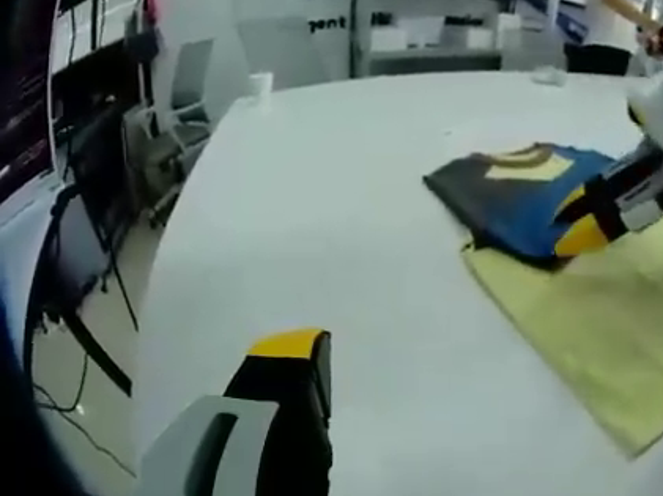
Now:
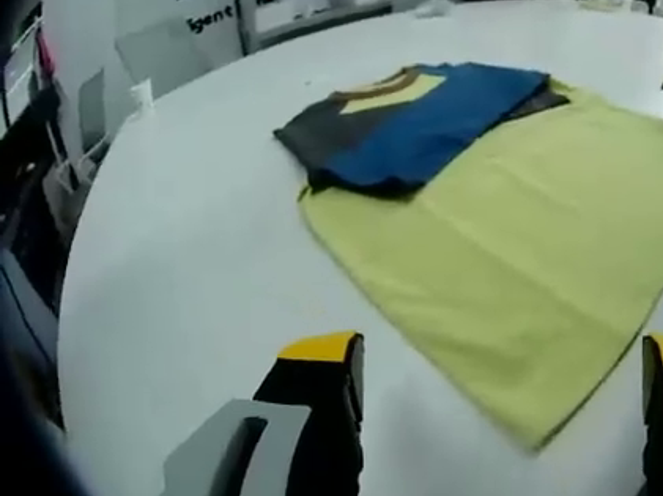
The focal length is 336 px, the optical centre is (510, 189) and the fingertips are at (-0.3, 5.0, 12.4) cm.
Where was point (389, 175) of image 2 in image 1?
[543, 249]
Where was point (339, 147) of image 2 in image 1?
[493, 211]
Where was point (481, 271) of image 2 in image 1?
[608, 335]
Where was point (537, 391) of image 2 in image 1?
[638, 419]
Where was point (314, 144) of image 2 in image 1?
[470, 203]
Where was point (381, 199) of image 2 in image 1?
[535, 267]
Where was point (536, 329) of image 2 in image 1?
[640, 380]
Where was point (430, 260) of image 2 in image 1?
[574, 322]
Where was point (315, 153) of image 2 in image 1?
[475, 213]
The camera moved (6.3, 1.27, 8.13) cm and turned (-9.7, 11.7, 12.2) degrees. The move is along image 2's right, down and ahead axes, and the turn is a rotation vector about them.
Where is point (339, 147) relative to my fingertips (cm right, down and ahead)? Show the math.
Match in image 1: (493, 211)
Lens distortion: too large to triangulate
Depth ≈ 28.6 cm
Right of the camera ≈ -16.1 cm
Down from the camera ≈ -4.0 cm
From the fingertips = (right, down, depth) − fingertips = (-16.1, -4.0, 28.6) − (-0.3, 5.0, 12.4) = (-15.8, -9.0, 16.2) cm
Between the fingers? no
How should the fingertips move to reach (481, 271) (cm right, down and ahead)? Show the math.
Match in image 1: (608, 335)
Lens distortion: too large to triangulate
Depth ≈ 19.2 cm
Right of the camera = (x − centre x) × depth / focal length = (481 − 510) × 19.2 / 336 = -1.7 cm
Down from the camera = (y − centre y) × depth / focal length = (271 − 189) × 19.2 / 336 = 4.7 cm
From the fingertips = (right, down, depth) − fingertips = (-1.7, 4.7, 19.2) − (-0.3, 5.0, 12.4) = (-1.4, -0.3, 6.8) cm
Between the fingers? no
